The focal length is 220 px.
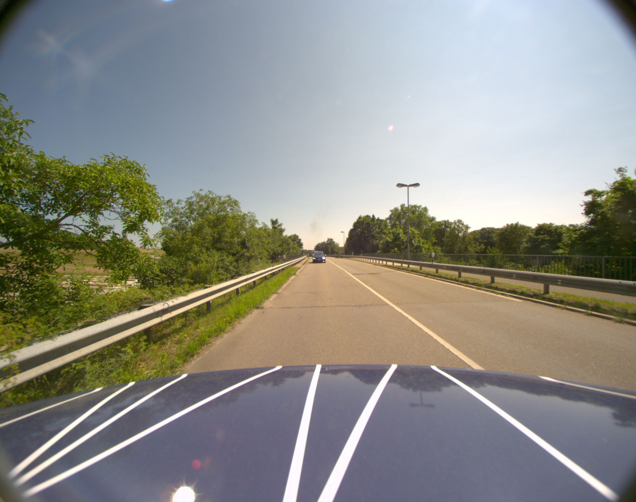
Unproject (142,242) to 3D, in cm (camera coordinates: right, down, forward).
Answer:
(-437, -29, 554)

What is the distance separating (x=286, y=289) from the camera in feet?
33.1

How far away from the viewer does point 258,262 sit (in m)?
15.6

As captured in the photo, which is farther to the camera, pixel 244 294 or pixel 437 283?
pixel 437 283

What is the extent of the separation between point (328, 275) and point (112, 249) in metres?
9.03

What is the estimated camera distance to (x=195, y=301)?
439 cm

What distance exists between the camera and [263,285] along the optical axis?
408 inches

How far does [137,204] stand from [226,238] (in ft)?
38.5

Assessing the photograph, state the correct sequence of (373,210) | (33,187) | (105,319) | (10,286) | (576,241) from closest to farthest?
(105,319) → (10,286) → (33,187) → (576,241) → (373,210)

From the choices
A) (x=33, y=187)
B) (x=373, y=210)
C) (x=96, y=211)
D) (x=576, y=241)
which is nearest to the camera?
(x=96, y=211)

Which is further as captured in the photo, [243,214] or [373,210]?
[373,210]

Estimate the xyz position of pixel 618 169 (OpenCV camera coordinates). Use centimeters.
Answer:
(1198, -336, 893)

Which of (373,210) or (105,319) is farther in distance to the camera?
(373,210)

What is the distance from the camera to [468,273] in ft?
34.1

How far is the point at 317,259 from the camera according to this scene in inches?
1157

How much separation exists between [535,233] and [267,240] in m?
50.9

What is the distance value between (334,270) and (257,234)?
23.5ft

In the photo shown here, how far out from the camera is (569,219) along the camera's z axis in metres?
10.8

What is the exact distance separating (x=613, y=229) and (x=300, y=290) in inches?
520

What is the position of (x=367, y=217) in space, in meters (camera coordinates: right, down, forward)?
(12.89, -9.67, 59.52)

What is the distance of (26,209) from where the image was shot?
5.30m

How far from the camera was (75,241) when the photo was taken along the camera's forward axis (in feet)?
16.5

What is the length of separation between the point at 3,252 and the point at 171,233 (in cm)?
1103
